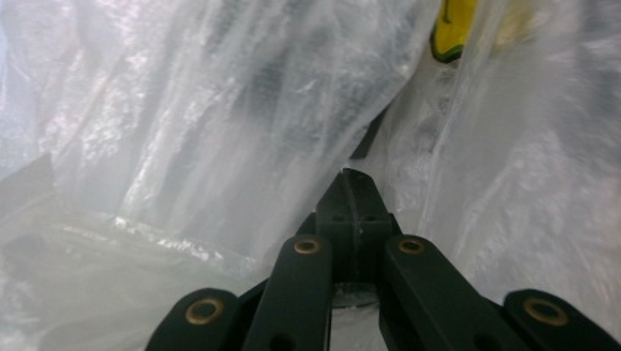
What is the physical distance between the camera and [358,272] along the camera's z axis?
7.6 centimetres

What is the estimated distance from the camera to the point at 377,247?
0.08 m

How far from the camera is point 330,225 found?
77 mm

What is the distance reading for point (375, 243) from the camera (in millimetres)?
77

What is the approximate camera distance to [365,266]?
7.6 cm
